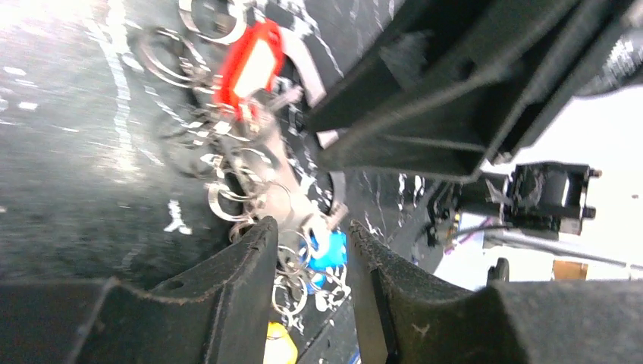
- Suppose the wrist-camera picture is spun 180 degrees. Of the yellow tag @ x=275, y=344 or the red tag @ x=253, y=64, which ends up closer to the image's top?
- the yellow tag
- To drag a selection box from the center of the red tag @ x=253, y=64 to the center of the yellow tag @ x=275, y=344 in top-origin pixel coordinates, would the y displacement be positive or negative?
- positive
